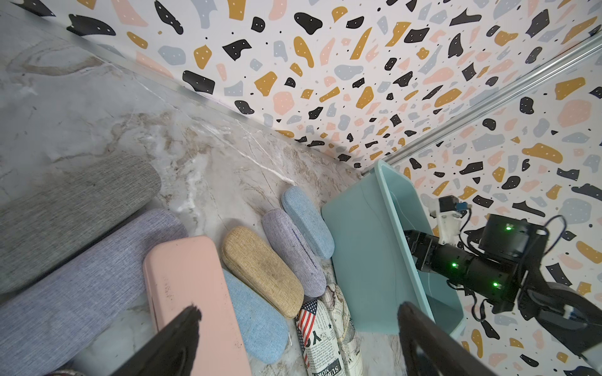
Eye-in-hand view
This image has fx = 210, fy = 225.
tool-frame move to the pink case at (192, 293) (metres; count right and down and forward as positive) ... (-0.105, 0.088, 0.085)
